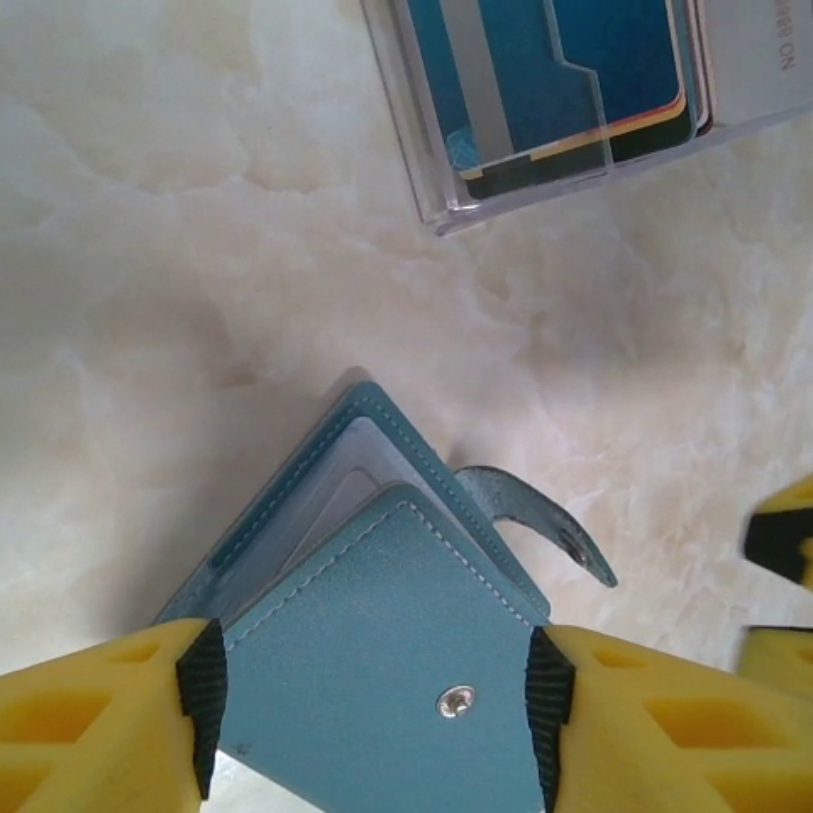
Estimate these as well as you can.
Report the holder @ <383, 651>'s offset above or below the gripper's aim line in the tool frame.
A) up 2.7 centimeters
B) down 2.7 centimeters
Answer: B
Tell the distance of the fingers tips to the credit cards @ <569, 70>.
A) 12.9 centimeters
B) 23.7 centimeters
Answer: A
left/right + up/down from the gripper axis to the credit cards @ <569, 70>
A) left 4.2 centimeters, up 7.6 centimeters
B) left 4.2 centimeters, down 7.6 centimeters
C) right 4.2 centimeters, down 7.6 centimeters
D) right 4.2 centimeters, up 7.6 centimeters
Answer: D
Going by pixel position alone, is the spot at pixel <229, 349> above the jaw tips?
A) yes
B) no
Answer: A
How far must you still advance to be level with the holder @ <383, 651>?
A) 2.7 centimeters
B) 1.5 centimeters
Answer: A
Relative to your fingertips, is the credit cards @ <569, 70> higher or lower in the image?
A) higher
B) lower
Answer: A
